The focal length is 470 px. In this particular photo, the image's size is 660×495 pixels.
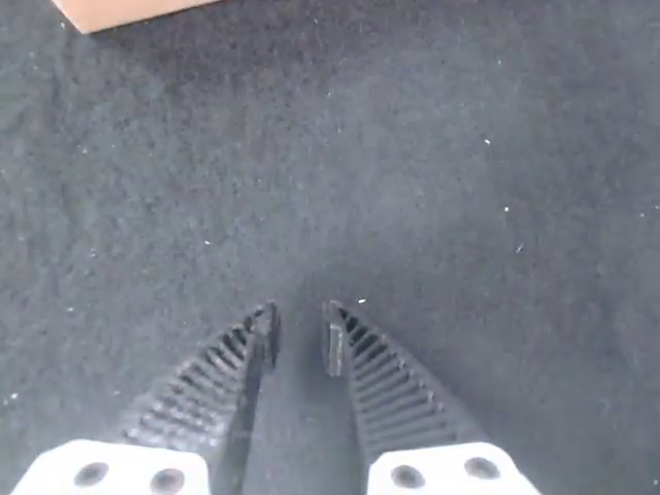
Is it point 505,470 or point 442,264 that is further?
point 442,264

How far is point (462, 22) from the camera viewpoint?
153 millimetres

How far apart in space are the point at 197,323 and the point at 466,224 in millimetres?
85

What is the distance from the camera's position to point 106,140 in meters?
0.144

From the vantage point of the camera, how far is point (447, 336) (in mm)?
136

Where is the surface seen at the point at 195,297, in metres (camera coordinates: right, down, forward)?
(-0.038, 0.016, 0.137)

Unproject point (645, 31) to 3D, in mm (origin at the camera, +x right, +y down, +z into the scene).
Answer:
(105, -69, 153)

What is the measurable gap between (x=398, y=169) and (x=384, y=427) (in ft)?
0.266

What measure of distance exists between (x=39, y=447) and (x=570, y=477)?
146 mm

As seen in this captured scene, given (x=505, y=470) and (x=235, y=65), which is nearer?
(x=505, y=470)

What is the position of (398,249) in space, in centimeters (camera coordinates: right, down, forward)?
(2.2, 0.2, 14.0)

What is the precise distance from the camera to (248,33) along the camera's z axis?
150 millimetres

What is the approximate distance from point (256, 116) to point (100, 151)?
1.91 inches

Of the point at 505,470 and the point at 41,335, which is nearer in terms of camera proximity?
the point at 505,470

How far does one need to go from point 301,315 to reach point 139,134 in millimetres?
74

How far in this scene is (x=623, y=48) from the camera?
0.503 feet

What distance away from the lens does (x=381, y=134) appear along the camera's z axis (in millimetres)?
146

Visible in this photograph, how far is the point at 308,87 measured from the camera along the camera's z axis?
148 mm

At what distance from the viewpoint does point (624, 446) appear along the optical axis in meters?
0.130

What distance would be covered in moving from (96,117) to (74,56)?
0.071 ft

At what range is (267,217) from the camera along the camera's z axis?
0.464ft
